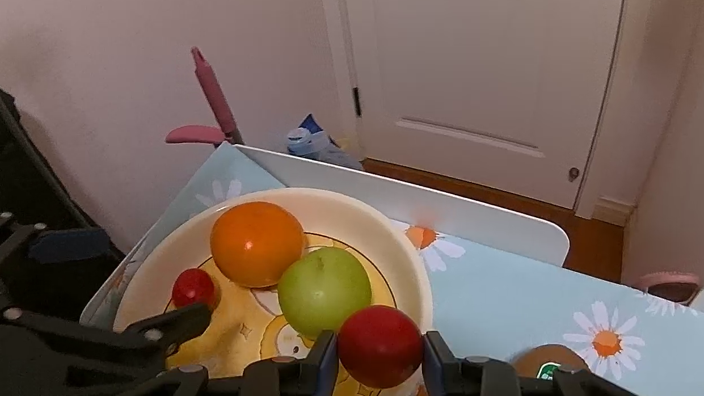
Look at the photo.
in terms of distance from the camera, is the small red fruit @ (194, 287) farther or closer than the larger red fruit @ (380, 346)?
farther
The small red fruit @ (194, 287) stays where it is. Does the green apple need to be moved left or right to reach it?
left
With an aperture of 5.4 centimetres, is the gripper too narrow for the larger red fruit @ (380, 346)?
no
Looking from the cream plate @ (369, 214) in the image, is the larger red fruit @ (380, 346) up or down?
down
Image question: is the green apple up or down from the cream plate @ (369, 214)?
down
Could you check if the larger red fruit @ (380, 346) is to the left or right of the small red fruit @ (194, 287) in this image?
right
The small red fruit @ (194, 287) is the destination. Which way should the cream plate @ (369, 214) be pushed: left or right?
left
Judging by the image, which way, down or up, should the small red fruit @ (194, 287) go to reach the cream plate @ (369, 214)?
up
